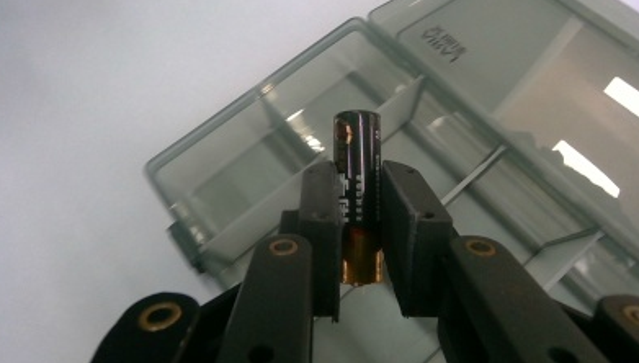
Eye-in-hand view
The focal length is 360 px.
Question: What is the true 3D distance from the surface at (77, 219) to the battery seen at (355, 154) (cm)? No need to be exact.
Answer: Around 18cm, point to point.

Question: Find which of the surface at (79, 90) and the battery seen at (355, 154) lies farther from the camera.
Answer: My answer is the surface at (79, 90).

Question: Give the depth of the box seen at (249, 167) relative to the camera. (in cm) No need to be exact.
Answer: 20cm, roughly.

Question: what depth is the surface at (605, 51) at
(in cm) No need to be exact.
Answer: I'd say 21cm.

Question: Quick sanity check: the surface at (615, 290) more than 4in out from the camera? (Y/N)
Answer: Y

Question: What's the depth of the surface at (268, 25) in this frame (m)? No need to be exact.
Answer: Roughly 0.23m from the viewpoint.

